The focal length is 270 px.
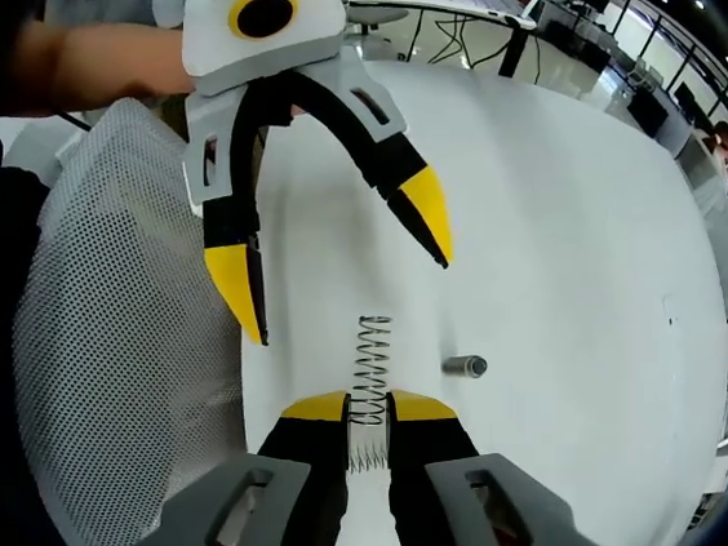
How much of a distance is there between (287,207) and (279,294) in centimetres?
9.0

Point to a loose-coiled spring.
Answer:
(374, 343)

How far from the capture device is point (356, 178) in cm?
27.2

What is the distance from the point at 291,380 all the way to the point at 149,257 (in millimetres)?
155

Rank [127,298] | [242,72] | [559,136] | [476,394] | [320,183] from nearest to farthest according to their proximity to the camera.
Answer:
[242,72] → [127,298] → [476,394] → [320,183] → [559,136]

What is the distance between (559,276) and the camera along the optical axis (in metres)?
0.240

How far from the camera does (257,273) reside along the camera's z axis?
11.7 centimetres

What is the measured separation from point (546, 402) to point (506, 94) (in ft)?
1.540

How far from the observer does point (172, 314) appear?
0.193 m

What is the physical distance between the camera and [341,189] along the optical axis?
0.267m

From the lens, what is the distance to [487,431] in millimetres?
189

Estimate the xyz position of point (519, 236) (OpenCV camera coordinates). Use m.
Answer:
(0.165, -0.038, 0.255)

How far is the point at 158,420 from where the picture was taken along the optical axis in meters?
0.155

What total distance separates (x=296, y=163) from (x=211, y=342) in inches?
8.22

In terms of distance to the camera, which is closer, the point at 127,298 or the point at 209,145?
the point at 209,145

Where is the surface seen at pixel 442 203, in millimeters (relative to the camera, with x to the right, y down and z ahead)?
(38, -34, 126)

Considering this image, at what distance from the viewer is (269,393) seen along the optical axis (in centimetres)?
19.9

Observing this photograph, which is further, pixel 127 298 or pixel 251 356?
pixel 251 356
